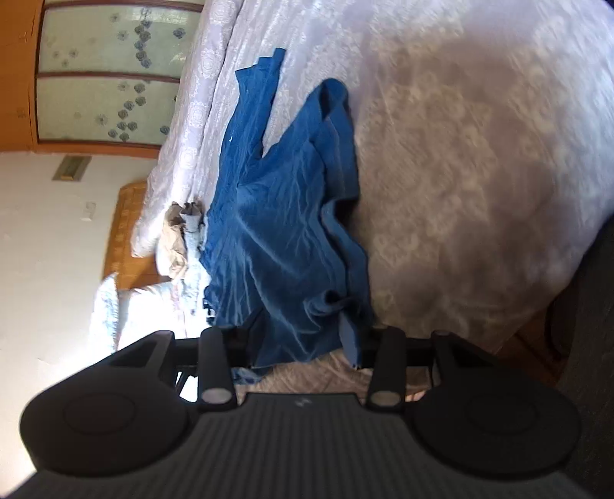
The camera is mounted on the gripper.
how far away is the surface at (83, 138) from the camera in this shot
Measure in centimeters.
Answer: 169.3 centimeters.
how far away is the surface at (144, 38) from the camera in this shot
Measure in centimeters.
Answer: 134.3 centimeters.
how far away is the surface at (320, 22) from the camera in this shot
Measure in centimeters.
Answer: 19.6 centimeters.
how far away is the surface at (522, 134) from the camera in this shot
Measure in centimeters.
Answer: 6.8 centimeters.
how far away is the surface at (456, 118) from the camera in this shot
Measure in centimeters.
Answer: 9.3 centimeters.
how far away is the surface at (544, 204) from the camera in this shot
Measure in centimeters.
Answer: 6.4 centimeters.
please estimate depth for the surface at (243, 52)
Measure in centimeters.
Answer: 47.9 centimeters.
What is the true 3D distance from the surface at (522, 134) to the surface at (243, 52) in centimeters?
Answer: 57.8 centimeters.
